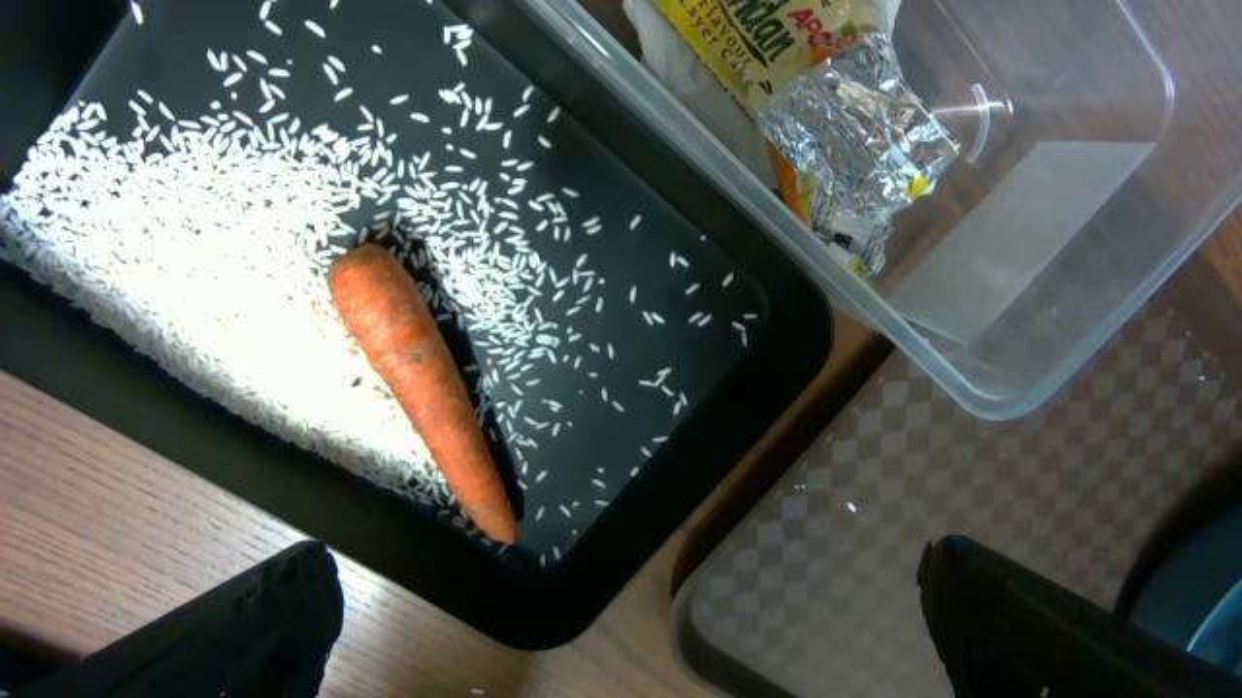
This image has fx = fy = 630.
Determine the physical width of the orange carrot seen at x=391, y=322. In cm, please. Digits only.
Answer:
2.4
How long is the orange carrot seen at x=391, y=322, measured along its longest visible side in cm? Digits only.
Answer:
13.2
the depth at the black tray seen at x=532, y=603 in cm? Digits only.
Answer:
28.3
